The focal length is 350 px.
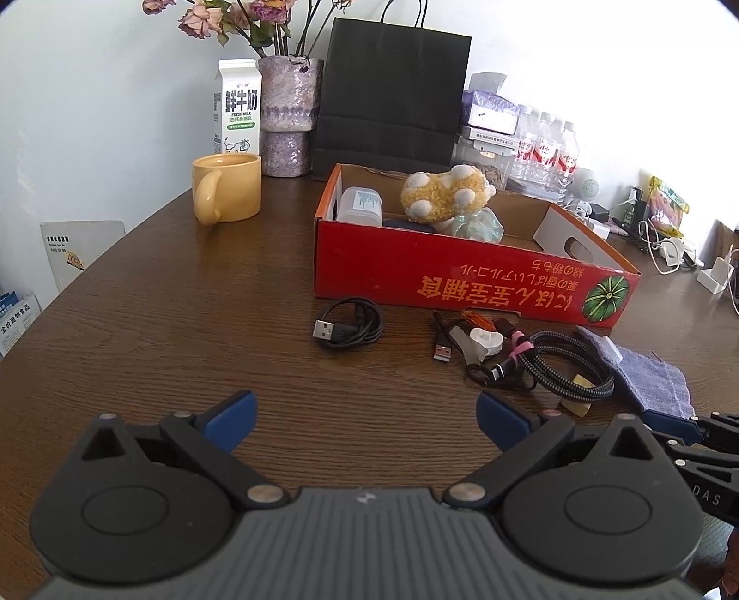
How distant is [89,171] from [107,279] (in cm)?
73.0

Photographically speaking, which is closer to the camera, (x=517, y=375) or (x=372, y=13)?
(x=517, y=375)

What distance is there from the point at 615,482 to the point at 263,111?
667 mm

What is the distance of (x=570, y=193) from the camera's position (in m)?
0.687

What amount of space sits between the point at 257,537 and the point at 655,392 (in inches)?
13.22

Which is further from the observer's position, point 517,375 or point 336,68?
point 336,68

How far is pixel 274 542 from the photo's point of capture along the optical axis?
4.5 centimetres

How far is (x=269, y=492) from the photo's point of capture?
0.059m

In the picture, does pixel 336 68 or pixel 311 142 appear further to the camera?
pixel 311 142

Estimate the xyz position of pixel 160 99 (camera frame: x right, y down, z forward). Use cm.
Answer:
(-48.7, -49.2, 59.2)

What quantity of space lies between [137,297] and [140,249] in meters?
0.107

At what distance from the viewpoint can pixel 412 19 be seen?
1.686ft

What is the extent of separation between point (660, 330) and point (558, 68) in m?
0.615

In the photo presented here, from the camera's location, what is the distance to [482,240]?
1.177 ft

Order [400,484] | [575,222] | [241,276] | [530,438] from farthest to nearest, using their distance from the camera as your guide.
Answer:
1. [575,222]
2. [241,276]
3. [400,484]
4. [530,438]

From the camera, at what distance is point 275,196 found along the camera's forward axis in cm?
51.3

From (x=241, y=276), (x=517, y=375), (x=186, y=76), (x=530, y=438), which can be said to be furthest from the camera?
(x=186, y=76)

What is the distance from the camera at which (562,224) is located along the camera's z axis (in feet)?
1.397

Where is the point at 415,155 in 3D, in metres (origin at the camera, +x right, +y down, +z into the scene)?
(0.089, -0.282, 0.589)

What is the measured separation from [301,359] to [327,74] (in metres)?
0.532

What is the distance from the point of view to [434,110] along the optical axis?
539 mm

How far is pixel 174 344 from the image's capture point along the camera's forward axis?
224 mm

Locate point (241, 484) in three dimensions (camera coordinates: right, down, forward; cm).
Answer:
(-2.6, 3.6, 6.1)
